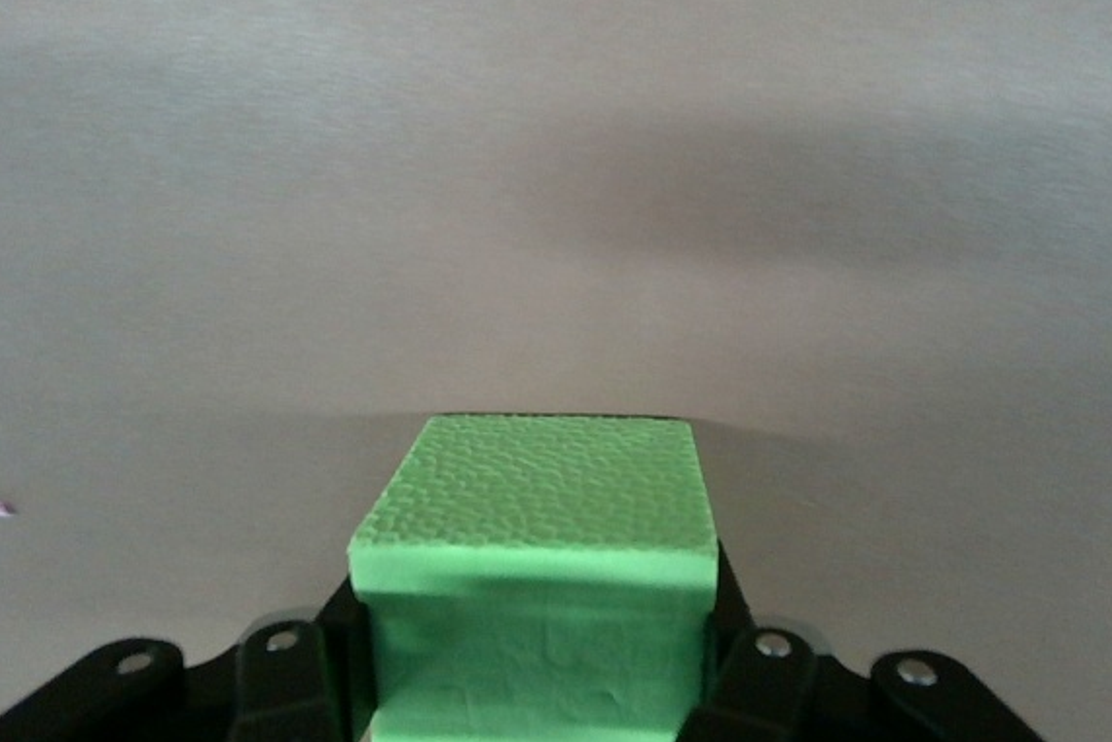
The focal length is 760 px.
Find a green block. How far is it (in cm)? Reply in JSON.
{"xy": [532, 561], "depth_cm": 11.9}
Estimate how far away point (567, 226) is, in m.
0.171
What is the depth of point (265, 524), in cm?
19.0
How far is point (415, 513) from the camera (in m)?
0.130
